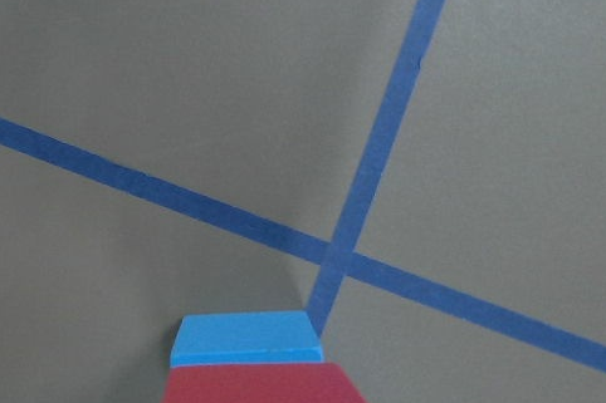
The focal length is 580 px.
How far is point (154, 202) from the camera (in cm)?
23.3
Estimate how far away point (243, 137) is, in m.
0.231
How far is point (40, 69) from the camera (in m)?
0.232
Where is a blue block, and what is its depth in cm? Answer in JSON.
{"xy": [260, 337], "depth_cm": 20.3}
